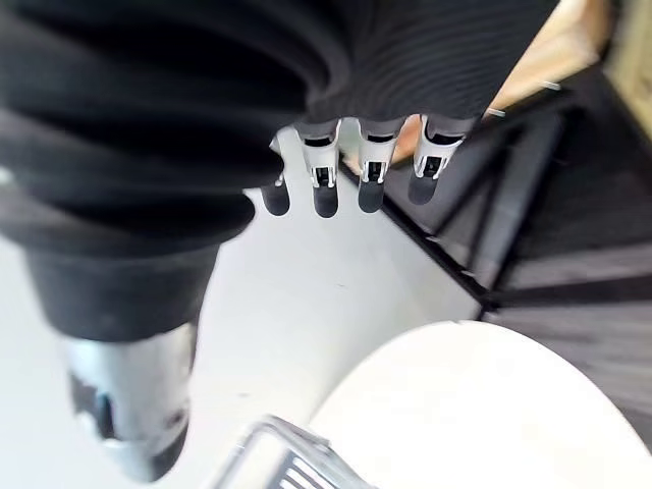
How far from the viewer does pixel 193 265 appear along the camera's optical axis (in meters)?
0.061

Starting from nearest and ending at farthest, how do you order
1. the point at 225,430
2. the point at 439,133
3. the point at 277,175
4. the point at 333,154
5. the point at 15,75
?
the point at 15,75 → the point at 277,175 → the point at 439,133 → the point at 333,154 → the point at 225,430

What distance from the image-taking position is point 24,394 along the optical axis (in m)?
0.518

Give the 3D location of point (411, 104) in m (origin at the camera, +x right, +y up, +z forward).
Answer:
(0.025, 0.042, 0.084)

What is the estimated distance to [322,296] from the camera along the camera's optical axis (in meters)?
0.756

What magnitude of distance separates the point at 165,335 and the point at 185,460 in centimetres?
68.4

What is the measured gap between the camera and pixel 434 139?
0.124m

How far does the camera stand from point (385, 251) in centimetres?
84.1

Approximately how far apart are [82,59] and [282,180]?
0.126 m

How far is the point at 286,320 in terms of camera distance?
2.348 ft

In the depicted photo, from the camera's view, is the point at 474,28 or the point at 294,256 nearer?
the point at 474,28

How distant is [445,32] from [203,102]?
0.171ft

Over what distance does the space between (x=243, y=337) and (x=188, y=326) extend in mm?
644

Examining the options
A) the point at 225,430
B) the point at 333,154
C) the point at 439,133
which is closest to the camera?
the point at 439,133

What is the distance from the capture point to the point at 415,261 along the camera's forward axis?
865 mm

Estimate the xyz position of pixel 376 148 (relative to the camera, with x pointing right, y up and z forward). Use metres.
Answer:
(0.028, 0.052, 0.147)

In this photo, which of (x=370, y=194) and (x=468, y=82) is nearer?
(x=468, y=82)

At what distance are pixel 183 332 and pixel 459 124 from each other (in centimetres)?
10.1

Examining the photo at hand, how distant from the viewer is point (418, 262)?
867 millimetres

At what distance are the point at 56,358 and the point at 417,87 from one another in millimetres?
723

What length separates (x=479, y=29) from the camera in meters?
0.064

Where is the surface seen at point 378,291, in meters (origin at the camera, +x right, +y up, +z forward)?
(0.158, -0.093, 0.812)

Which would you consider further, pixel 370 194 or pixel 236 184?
pixel 370 194
